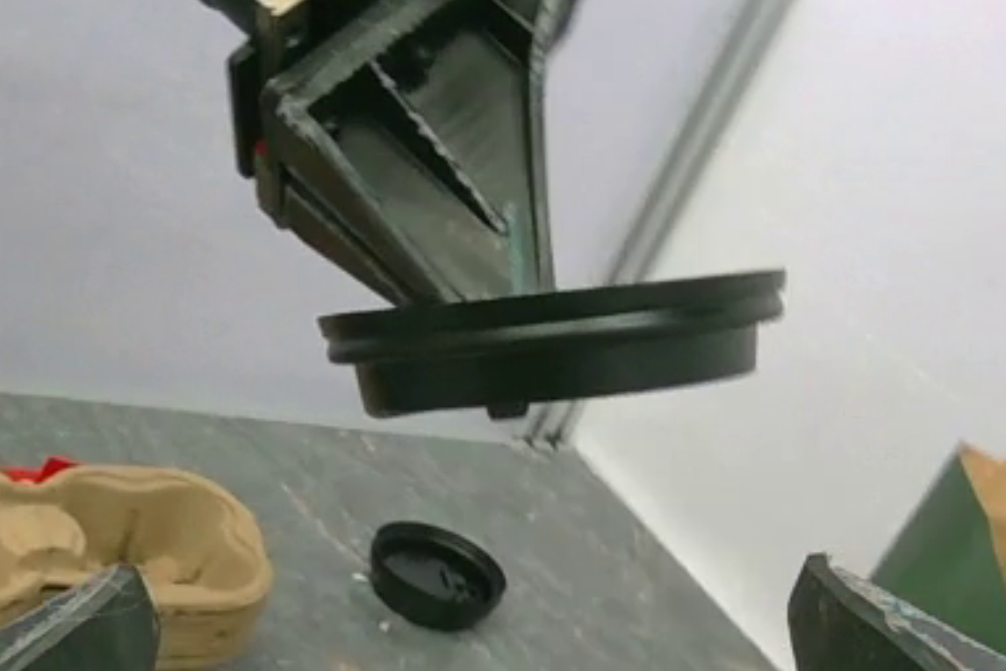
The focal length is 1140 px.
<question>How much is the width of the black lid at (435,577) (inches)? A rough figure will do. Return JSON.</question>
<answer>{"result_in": 3}</answer>
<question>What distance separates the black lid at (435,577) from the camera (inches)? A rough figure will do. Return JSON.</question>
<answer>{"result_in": 29}</answer>
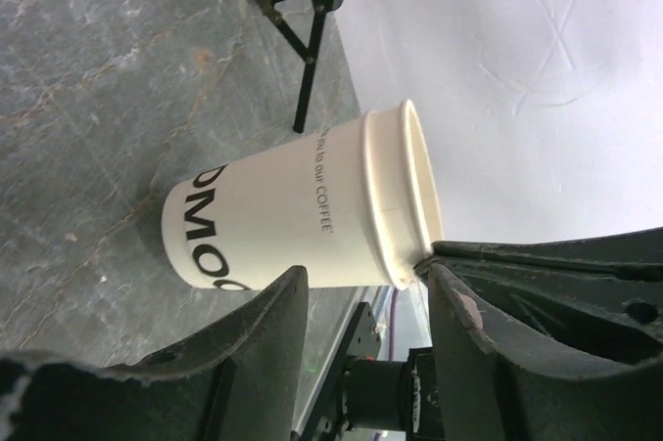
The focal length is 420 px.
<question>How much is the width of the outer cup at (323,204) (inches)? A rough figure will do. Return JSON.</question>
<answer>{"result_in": 3}</answer>
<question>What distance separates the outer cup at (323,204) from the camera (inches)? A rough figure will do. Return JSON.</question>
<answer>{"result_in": 7}</answer>
